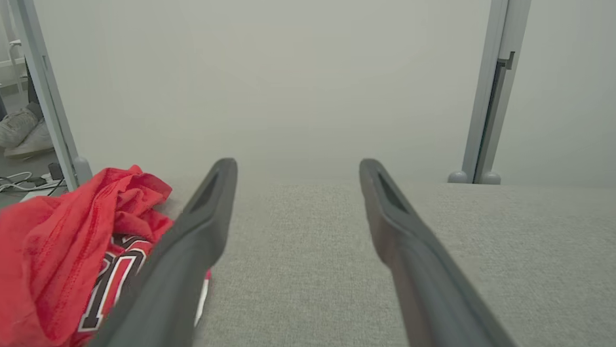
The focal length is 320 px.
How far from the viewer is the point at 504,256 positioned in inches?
11.73

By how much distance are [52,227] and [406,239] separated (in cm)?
25.5

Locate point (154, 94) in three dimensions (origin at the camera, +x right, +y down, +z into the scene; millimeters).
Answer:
(-360, -184, 734)

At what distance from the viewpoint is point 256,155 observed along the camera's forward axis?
0.77 m

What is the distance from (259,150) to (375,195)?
2.270 feet

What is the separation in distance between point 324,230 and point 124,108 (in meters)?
0.66

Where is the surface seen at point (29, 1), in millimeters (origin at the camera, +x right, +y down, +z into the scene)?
(-630, -387, 667)

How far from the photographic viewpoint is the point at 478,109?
2.144 ft

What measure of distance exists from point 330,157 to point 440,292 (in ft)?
2.25

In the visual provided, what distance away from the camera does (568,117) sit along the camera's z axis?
0.63m

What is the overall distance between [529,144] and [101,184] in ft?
2.50

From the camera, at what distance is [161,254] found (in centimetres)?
7.1

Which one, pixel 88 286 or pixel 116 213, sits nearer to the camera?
pixel 88 286

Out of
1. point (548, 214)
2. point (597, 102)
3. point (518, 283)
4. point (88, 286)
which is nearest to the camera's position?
point (88, 286)

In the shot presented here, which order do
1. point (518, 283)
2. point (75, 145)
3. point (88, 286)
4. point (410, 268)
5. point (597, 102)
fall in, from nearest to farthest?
1. point (410, 268)
2. point (88, 286)
3. point (518, 283)
4. point (597, 102)
5. point (75, 145)

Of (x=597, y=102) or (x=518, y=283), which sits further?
(x=597, y=102)

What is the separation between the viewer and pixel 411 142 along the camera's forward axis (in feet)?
2.31

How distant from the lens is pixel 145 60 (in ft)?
2.29

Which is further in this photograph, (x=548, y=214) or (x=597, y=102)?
(x=597, y=102)

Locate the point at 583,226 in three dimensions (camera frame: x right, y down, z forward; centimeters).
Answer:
(29.0, 5.6, 33.5)

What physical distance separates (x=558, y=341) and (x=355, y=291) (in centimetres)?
14.3

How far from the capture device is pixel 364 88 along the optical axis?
66.2 cm

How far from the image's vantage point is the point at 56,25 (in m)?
0.69
